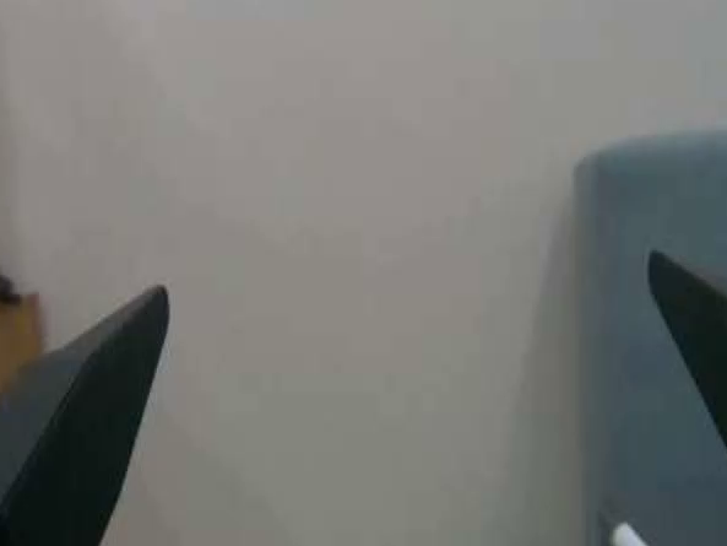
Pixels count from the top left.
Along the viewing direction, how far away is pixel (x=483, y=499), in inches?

That's 35.8 in.

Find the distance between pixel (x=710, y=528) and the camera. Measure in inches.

Roughly 21.0 in.

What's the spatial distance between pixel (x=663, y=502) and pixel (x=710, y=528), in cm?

Best guess: 5.7 cm.

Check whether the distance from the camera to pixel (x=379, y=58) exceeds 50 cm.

Yes.

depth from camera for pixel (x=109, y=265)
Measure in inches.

37.0 in.

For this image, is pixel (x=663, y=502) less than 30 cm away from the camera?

No.

